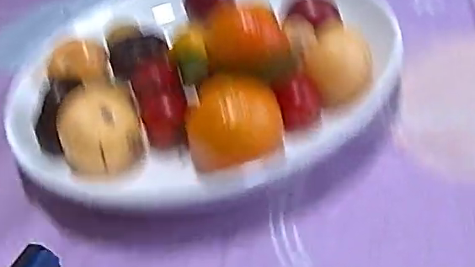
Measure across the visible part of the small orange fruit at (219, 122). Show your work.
Actual span ≈ 4.8 cm
Opposite edges: (186, 130), (279, 108)
Apparent span = sqrt((279 - 186)^2 + (130 - 108)^2) = 96 px
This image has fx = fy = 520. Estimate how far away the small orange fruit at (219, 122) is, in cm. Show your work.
Depth = focal length * actual span / apparent span = 520 * 4.8 / 96 = 26.0 cm
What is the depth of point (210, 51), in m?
0.277
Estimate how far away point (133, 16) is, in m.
0.408
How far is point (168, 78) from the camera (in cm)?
30.1
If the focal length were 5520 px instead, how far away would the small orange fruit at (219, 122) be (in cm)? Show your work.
Depth = focal length * actual span / apparent span = 5520 * 4.8 / 96 = 276.0 cm
